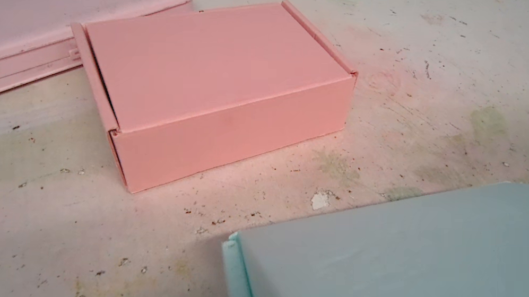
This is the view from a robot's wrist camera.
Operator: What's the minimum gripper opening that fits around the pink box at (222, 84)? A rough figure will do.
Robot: 107 millimetres
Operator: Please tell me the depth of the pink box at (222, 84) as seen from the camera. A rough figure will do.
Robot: 208 millimetres
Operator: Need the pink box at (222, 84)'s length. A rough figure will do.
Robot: 155 millimetres
